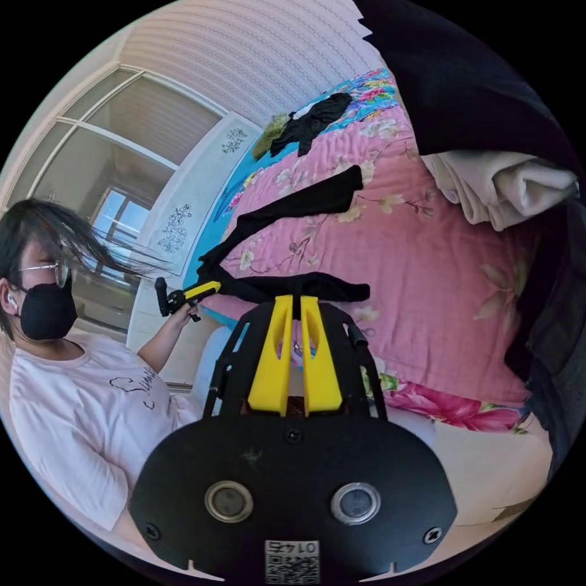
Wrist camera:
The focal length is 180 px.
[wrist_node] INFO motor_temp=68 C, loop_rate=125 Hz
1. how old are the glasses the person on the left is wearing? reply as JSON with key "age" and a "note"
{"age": null, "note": "can't tell the age of the glasses from a photo"}
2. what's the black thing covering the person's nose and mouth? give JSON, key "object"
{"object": "face mask"}
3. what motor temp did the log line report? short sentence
The log reports a motor temperature of 68 C.
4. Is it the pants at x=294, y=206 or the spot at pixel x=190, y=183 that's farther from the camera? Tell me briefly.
That would be the spot at pixel x=190, y=183.
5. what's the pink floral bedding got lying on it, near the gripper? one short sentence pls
A long black garment is lying on the pink floral bedding.
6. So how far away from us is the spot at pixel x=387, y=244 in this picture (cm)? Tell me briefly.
Estimated at 32.8 centimetres.
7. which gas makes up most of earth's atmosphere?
Nitrogen
